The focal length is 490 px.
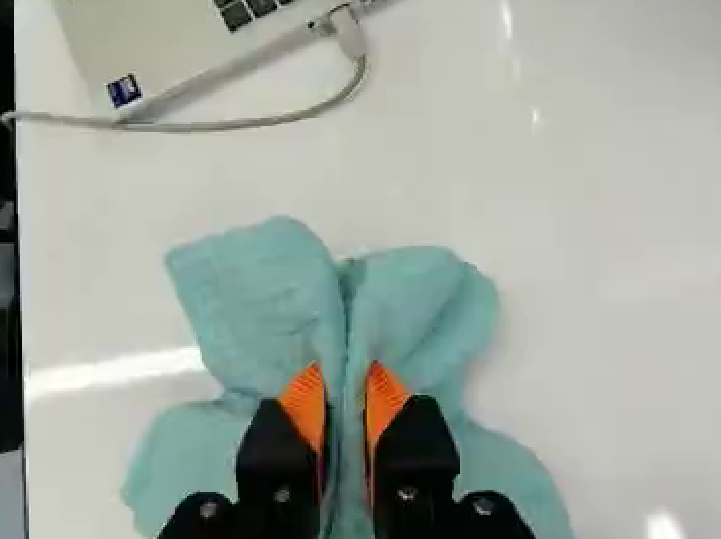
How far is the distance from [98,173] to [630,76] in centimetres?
32.4

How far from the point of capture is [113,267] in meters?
0.280

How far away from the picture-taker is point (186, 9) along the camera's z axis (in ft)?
1.034

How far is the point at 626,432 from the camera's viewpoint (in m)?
0.245

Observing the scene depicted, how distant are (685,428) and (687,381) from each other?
0.023 metres

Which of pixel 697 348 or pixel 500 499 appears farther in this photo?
pixel 697 348

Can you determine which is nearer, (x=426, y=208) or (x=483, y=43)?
(x=426, y=208)

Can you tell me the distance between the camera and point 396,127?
0.297m

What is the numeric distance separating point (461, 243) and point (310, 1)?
178 mm

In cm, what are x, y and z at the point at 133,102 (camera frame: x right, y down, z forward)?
(-13.9, -10.2, 29.8)

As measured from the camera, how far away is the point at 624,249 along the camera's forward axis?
27.1 cm

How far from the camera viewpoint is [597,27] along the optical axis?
309 mm

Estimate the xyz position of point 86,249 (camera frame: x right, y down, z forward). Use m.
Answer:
(-0.164, -0.012, 0.284)

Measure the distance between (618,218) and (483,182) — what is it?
75 millimetres

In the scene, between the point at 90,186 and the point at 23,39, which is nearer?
the point at 90,186

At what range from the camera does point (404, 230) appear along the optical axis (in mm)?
278

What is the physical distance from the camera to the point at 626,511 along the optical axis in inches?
9.23

